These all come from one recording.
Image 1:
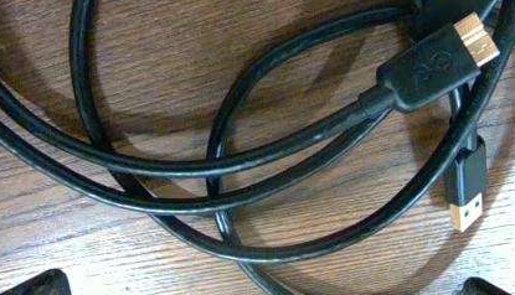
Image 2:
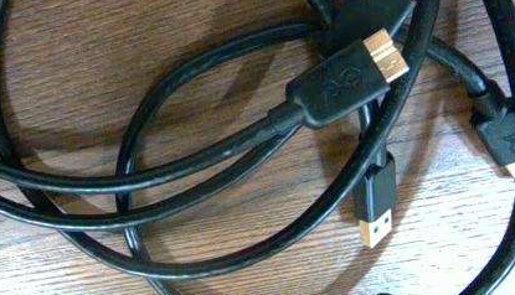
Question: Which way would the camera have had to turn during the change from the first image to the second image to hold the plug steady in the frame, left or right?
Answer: Left

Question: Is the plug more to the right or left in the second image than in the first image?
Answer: Left

